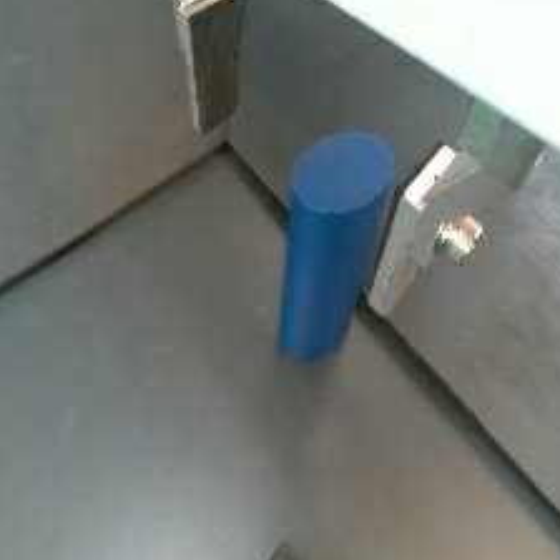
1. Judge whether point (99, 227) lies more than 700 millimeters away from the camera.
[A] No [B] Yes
A
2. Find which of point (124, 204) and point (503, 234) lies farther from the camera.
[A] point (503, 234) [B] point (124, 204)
B
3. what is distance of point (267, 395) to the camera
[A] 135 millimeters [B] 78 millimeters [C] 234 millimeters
C
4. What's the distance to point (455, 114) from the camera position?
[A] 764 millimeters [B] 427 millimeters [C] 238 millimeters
C
